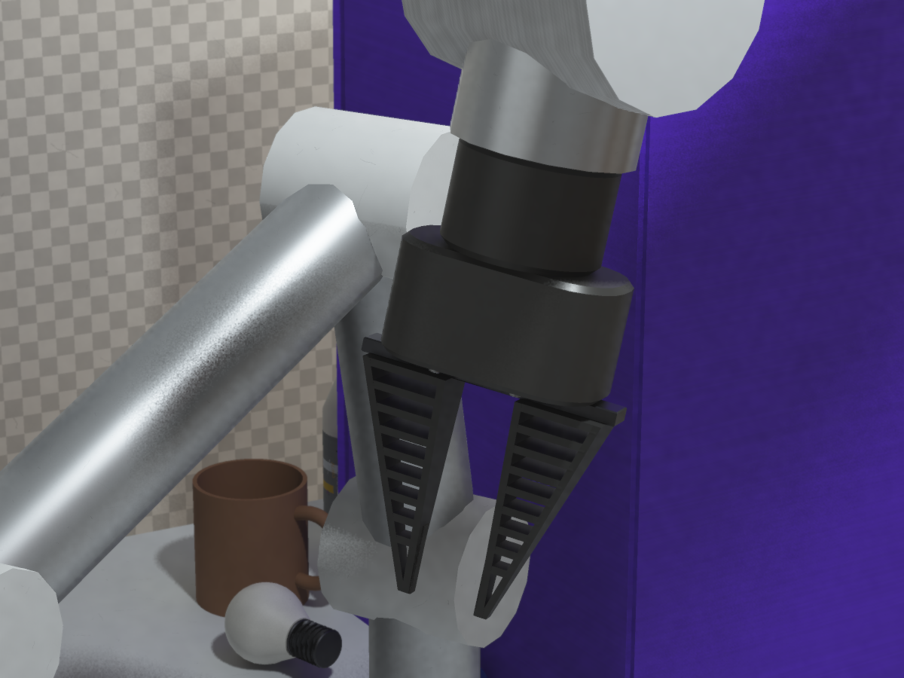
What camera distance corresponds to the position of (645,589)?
1379 mm

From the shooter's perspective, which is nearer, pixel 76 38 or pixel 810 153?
pixel 810 153

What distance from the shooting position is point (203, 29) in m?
2.011

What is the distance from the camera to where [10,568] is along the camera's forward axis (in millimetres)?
1025

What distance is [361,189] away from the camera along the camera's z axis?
3.740 ft

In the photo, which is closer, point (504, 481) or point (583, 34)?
point (583, 34)

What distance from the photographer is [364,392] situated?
1.205m

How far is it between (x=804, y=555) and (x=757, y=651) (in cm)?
6.2

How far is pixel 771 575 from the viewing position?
1427 mm

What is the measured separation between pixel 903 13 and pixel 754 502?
28.5cm

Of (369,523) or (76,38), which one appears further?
(76,38)

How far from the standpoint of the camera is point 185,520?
2130 mm

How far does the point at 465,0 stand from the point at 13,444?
46.96 inches

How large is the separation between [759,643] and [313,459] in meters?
0.799

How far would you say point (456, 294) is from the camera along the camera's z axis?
0.943 m

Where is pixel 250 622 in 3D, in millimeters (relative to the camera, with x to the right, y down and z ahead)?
(-128, 179, 1572)

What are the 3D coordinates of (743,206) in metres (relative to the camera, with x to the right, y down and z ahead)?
(0.158, -0.072, 1.341)
